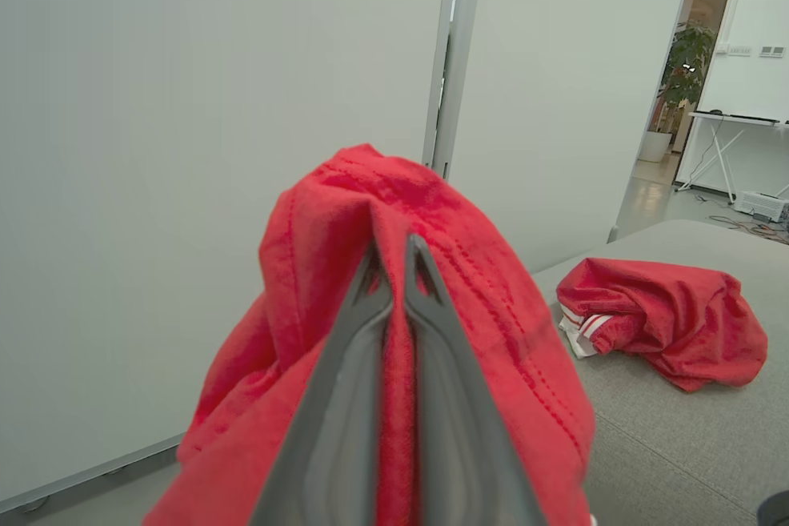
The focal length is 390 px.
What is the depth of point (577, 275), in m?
0.51
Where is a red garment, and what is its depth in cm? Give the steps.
Position in the image: (667, 312)
Edge pixels: (655, 368), (669, 264)
Apparent size = √((669 - 655)² + (368 - 264)²) = 105 px
Actual size ≈ 12.1 cm
Depth = focal length · actual size / apparent size = 390 · 12.1 / 105 = 44.9 cm
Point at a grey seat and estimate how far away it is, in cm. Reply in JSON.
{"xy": [695, 452], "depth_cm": 36.2}
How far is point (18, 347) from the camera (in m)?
0.44
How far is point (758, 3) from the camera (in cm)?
309.8
